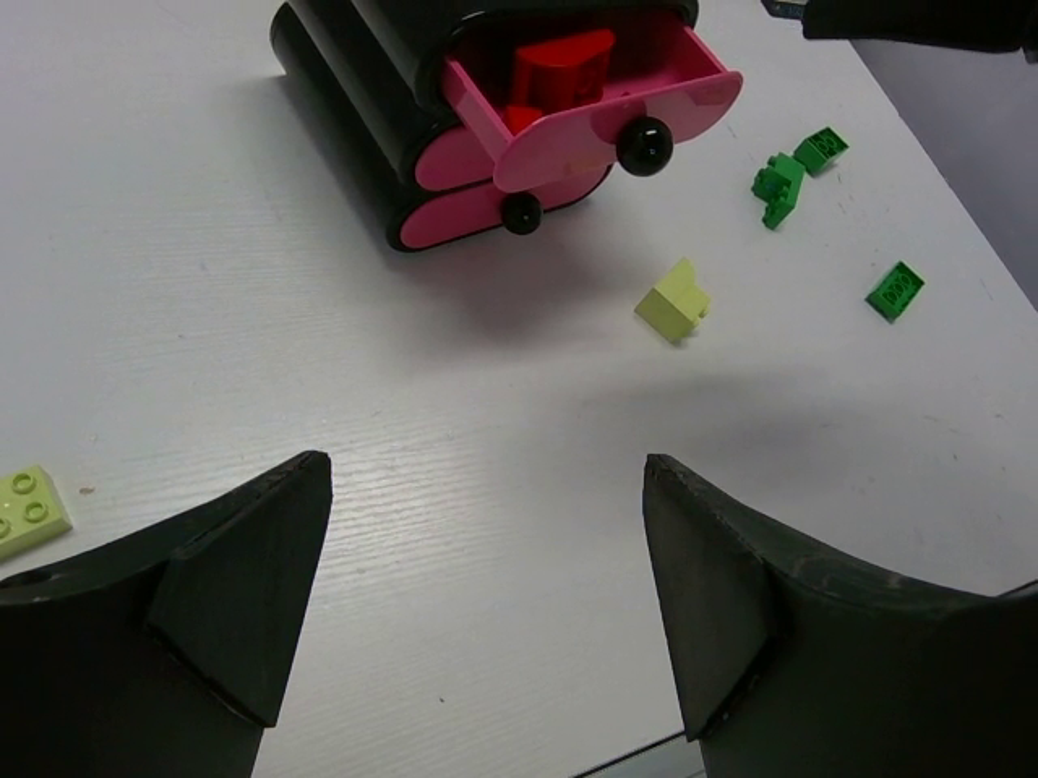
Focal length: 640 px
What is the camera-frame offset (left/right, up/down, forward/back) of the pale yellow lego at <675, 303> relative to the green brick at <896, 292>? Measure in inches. Left 9.2 inches / down 1.1 inches / back 4.5 inches
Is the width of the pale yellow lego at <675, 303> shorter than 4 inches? Yes
